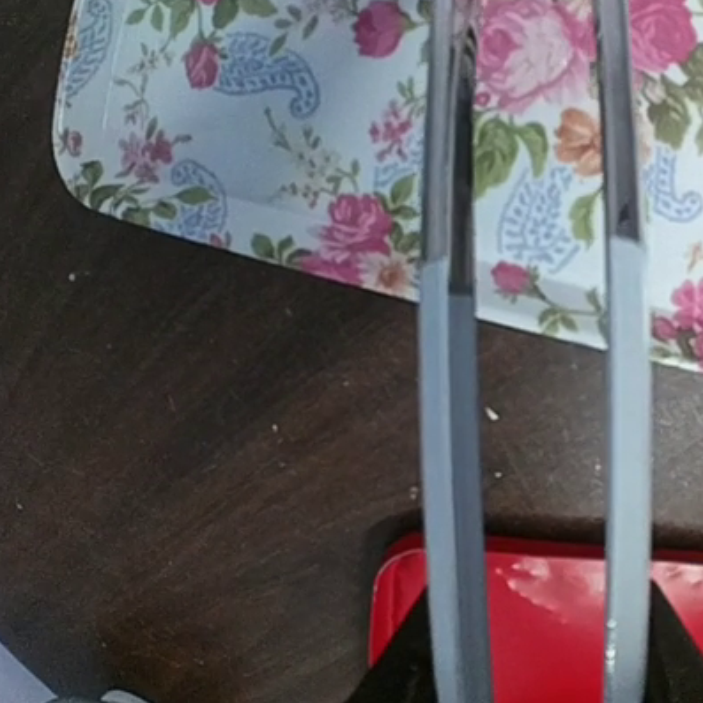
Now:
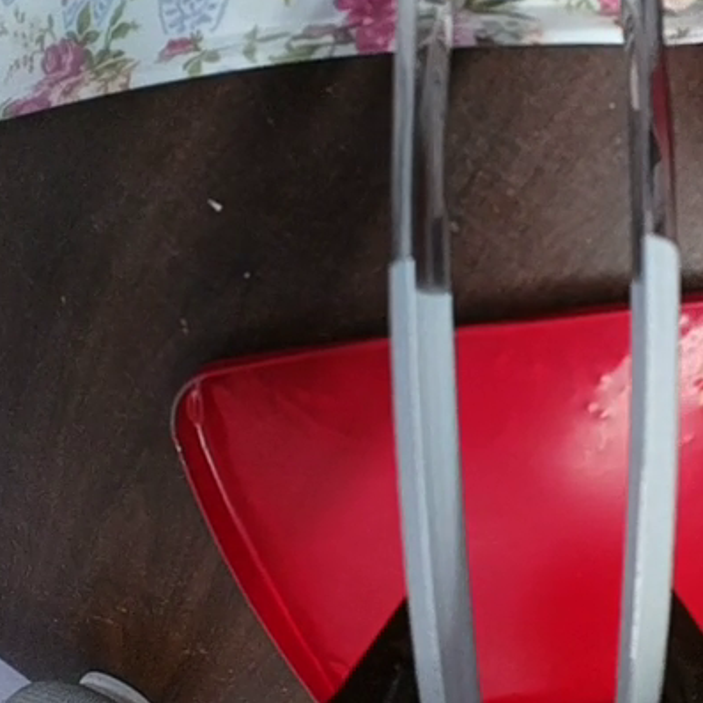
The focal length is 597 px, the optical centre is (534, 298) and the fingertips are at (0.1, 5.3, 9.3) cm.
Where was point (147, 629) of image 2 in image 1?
[220, 682]
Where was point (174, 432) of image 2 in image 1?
[378, 578]
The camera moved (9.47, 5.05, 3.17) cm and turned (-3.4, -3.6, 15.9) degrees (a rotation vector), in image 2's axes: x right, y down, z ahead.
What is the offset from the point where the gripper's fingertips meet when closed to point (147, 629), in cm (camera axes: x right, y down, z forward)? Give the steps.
Match in image 1: (220, 682)
Lens distortion: too large to triangulate
Depth ~ 20.5 cm
Right of the camera ~ -17.7 cm
Down from the camera ~ 15.1 cm
From the fingertips = (right, down, depth) - fingertips = (-17.7, 15.1, 20.5) - (0.1, 5.3, 9.3) = (-17.8, 9.8, 11.2) cm
Would closing now pinch that exact spot? no
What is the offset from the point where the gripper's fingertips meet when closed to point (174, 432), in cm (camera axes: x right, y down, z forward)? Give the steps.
Match in image 1: (378, 578)
Lens distortion: too large to triangulate
Depth ~ 15.6 cm
Right of the camera ~ -10.9 cm
Down from the camera ~ 4.1 cm
From the fingertips = (right, down, depth) - fingertips = (-10.9, 4.1, 15.6) - (0.1, 5.3, 9.3) = (-11.0, -1.2, 6.3) cm
Would closing now pinch that exact spot? no
